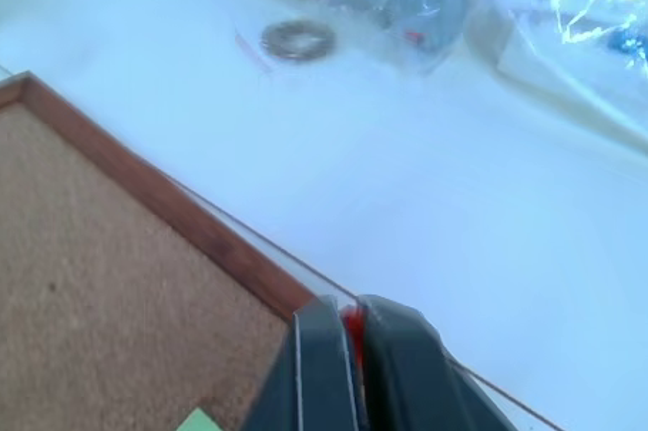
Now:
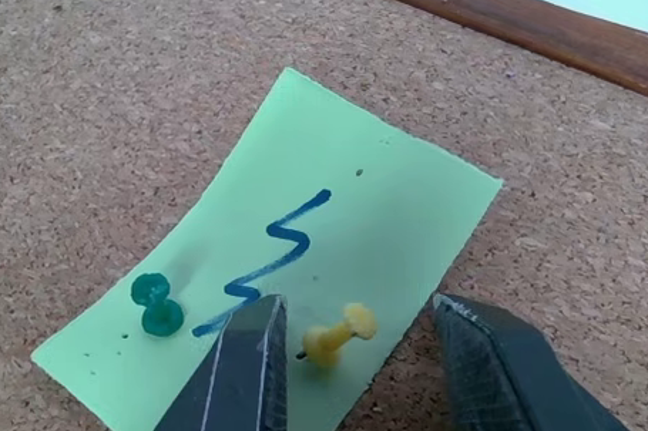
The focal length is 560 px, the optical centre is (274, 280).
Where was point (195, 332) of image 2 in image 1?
out of view
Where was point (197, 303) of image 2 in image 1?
out of view
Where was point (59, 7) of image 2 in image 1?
[53, 286]
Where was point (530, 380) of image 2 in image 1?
on the gripper
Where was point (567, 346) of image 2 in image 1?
out of view
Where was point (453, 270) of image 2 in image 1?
out of view
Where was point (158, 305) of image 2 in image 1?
out of view
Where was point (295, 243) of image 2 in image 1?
out of view
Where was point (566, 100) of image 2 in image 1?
out of view
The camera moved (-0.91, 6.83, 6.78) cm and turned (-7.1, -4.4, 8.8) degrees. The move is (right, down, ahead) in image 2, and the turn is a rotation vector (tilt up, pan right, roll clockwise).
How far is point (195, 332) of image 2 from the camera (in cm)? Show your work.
In image 1: out of view, so can't triangulate
Depth by eye: about 10.7 cm
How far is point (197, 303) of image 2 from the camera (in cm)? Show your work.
In image 1: out of view, so can't triangulate
Depth by eye: about 11.0 cm
